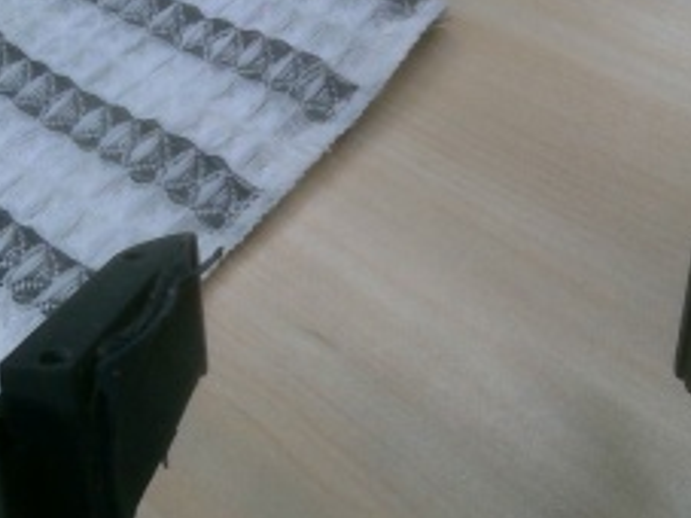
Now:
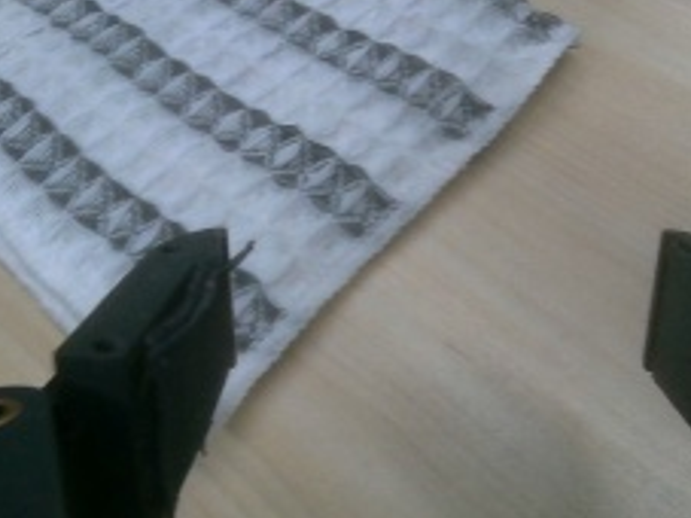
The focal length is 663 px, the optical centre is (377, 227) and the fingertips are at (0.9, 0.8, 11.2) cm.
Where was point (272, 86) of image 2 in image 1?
[133, 81]
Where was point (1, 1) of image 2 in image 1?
out of view
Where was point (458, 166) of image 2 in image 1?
[321, 148]
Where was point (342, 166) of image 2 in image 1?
[201, 156]
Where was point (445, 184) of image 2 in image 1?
[309, 168]
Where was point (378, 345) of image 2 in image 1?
[243, 339]
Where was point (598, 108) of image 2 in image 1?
[470, 81]
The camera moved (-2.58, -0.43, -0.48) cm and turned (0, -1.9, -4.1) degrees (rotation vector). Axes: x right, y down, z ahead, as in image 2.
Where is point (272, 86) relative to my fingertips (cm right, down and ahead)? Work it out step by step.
Match in image 1: (133, 81)
Lens distortion: small
Without the rotation = (133, 81) rotated by (0, 1.9, 4.1) degrees = (169, 67)
Shift in x = 169 - 272 = -103 px
Pixels from centre = 169 - 377 = -208 px
Depth = (focal length × move right - pixels from centre × move ahead) / shift = (663 × (-2.58) - (-208) × (-0.48)) / (-103) = (-1710.54 - 99.84) / (-103) = -1810.38 / (-103) = 17.6 cm
Right of the camera = (x - centre x) × depth / focal length = (272 - 377) × 17.6 / 663 = -2.8 cm
Down from the camera = (y - centre y) × depth / focal length = (86 - 227) × 17.6 / 663 = -3.7 cm
From the fingertips = (right, down, depth) - fingertips = (-2.8, -3.7, 17.6) - (0.9, 0.8, 11.2) = (-3.7, -4.5, 6.4) cm
Between the fingers? no
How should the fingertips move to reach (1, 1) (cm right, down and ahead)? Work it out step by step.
Match in image 1: out of view, so can't triangulate
Depth ≈ 20.0 cm
Right of the camera ≈ -11.5 cm
Down from the camera ≈ -6.9 cm
From the fingertips = (right, down, depth) - fingertips = (-11.5, -6.9, 20.0) - (0.9, 0.8, 11.2) = (-12.4, -7.7, 8.8) cm
Between the fingers? no
